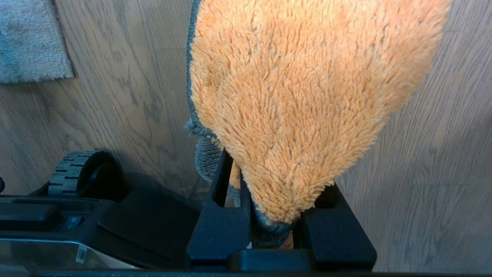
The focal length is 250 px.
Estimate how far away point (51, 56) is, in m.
0.421
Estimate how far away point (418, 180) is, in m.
0.516
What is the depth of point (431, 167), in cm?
49.9
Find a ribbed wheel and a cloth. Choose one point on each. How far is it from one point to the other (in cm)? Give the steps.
Ribbed wheel: pixel (79, 164), depth ≈ 43.8 cm
Cloth: pixel (35, 62), depth ≈ 41.9 cm
Difference across the image ≈ 18.7 cm
Depth difference = 43.8 - 41.9 = 1.9 cm
Straight-line distance = √(difference across the image² + depth difference²) = √(18.7² + 1.9²) = 18.8 cm
